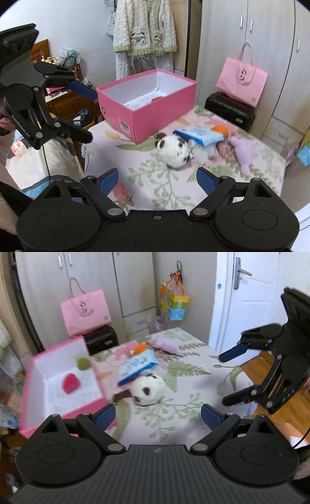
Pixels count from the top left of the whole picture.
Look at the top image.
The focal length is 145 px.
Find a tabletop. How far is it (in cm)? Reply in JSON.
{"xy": [159, 186], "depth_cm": 30.6}
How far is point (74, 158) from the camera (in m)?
0.891
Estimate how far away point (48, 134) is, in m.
0.118
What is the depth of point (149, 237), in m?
0.043
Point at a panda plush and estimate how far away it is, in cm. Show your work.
Location: (173, 152)
Edges: (158, 140), (187, 161)
Apparent size = √((187 − 158)² + (161 − 140)²) = 36 px
Real size ≈ 8.0 cm
Distance = focal length × real size / apparent size = 145 × 8.0 / 36 = 32.2 cm
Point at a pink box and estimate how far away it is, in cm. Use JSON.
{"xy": [147, 108], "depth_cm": 34.8}
